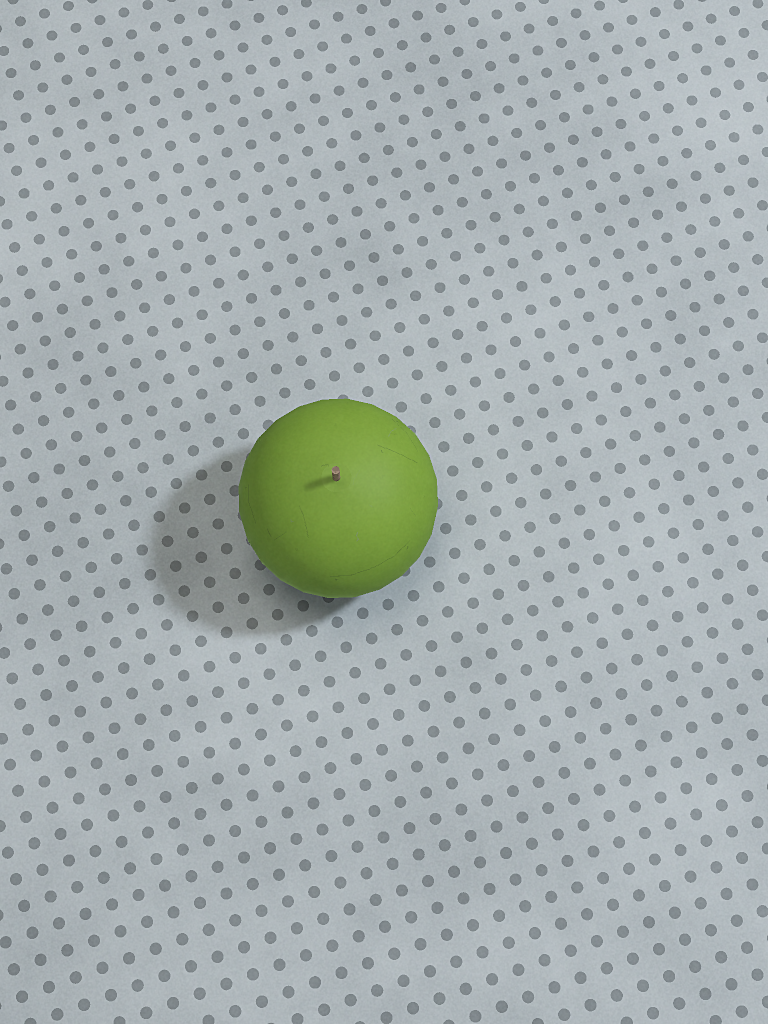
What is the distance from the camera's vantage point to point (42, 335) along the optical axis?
0.660 metres

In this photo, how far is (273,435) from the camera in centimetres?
60.1

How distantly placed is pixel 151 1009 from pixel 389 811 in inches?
4.00

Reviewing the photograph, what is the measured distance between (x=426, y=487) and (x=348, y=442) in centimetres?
3.1

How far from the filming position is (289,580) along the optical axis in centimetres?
60.6

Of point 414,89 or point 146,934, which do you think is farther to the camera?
point 414,89

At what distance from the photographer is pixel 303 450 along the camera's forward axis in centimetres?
59.1

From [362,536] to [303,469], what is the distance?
0.028 meters

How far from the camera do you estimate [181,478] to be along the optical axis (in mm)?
650

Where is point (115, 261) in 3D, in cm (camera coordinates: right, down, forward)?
(-9.6, -9.0, 66.6)

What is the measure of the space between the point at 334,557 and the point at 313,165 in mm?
163

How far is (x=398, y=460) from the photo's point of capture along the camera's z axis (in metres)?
0.594

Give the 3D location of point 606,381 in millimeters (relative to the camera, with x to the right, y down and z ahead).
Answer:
(79, -46, 657)

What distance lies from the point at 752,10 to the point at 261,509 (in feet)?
0.887

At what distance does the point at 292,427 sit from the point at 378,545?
0.047m

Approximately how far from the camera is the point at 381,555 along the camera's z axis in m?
0.594

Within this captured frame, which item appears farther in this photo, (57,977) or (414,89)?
(414,89)

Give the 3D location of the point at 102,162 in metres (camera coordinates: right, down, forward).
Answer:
(-0.102, -0.127, 0.674)

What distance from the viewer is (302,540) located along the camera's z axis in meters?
0.590

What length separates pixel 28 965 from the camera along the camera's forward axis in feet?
2.019

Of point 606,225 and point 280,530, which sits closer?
point 280,530
